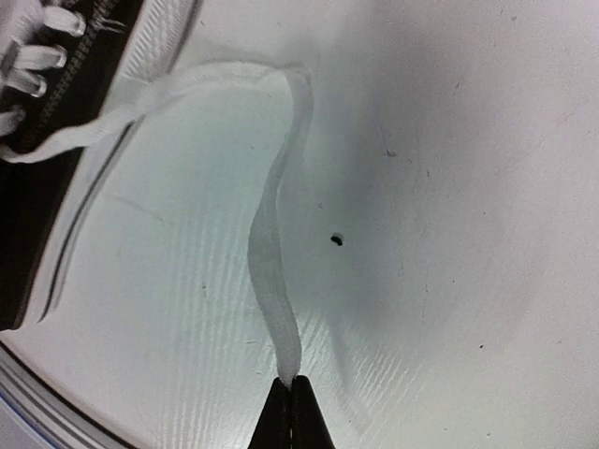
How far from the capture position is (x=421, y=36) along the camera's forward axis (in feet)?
0.317

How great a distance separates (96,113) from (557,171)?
0.177m

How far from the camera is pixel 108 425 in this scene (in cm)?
16.9

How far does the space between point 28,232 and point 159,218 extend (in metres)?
0.066

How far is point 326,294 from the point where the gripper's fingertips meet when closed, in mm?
38

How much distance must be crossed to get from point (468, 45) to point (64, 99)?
15.6cm

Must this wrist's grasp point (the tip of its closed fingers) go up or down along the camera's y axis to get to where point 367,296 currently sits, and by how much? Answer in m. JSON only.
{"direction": "up", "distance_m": 0.025}

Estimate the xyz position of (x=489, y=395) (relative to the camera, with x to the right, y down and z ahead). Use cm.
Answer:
(8.9, 7.7, 11.3)

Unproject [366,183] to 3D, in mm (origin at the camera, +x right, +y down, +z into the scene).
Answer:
(26, -14, 111)

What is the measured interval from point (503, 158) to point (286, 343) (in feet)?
0.365

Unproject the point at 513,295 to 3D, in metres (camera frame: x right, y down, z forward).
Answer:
(0.087, 0.028, 0.105)

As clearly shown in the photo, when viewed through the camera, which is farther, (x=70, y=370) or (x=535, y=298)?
(x=70, y=370)

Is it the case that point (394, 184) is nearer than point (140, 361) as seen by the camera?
Yes

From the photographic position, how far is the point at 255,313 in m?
0.128

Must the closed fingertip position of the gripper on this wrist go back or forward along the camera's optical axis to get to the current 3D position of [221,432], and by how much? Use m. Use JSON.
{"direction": "back", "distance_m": 0.032}

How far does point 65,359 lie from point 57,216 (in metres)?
0.114

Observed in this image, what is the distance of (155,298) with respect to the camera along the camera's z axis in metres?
0.137

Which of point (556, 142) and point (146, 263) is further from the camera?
point (146, 263)

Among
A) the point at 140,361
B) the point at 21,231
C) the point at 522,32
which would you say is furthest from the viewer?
the point at 140,361

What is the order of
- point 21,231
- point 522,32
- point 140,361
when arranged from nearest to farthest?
point 522,32 < point 21,231 < point 140,361

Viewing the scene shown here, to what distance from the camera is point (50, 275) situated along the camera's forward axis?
0.498 feet

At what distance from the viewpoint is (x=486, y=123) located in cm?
9.8

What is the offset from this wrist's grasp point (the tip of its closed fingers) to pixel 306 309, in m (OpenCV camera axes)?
(0.003, -0.018, 0.029)

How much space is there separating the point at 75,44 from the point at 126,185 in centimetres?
6.6

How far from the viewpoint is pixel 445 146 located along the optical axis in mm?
102

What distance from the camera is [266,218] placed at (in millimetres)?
120

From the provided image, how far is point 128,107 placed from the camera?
0.361ft
